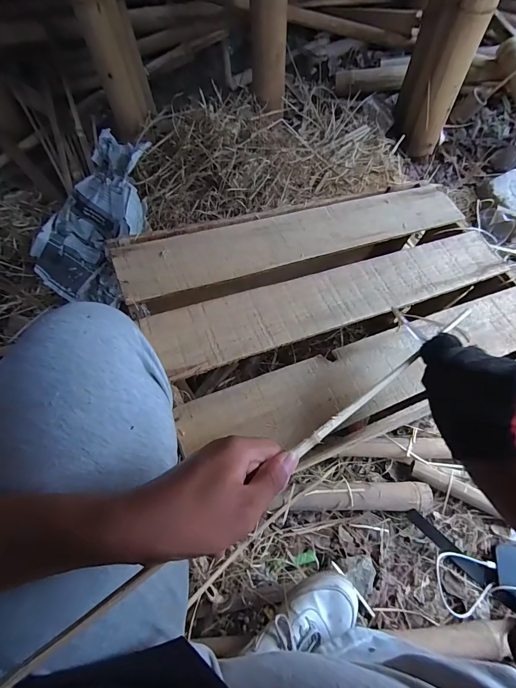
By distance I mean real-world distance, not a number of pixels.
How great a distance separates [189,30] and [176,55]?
0.095 m

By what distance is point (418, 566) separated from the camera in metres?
0.676

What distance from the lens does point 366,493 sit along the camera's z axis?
692mm

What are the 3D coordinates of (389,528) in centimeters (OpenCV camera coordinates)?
(27.2, 38.0, 70.1)

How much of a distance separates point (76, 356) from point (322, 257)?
37.6 centimetres

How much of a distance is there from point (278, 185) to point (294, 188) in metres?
0.051

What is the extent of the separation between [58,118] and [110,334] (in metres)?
1.285

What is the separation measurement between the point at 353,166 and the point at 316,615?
3.811ft

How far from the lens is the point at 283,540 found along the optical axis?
68.1 centimetres

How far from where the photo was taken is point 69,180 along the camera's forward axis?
3.503 feet

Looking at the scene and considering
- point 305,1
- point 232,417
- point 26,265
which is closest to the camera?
point 232,417

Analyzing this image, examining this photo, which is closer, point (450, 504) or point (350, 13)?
point (450, 504)

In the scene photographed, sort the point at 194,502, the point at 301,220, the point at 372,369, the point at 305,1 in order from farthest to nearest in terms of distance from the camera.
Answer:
the point at 305,1
the point at 301,220
the point at 372,369
the point at 194,502

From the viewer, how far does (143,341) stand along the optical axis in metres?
0.340

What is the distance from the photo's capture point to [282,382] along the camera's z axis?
40.5cm

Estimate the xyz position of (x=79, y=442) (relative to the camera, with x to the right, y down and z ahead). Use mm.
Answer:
(-143, 79, 272)

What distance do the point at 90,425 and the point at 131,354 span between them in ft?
0.223

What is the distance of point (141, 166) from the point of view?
996 millimetres

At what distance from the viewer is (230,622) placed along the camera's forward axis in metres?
0.622

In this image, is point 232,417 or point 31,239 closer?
point 232,417

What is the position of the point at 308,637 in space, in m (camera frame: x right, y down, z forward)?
(0.078, 0.447, 0.518)

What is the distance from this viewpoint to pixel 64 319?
0.294 m

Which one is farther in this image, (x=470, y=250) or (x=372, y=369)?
(x=470, y=250)
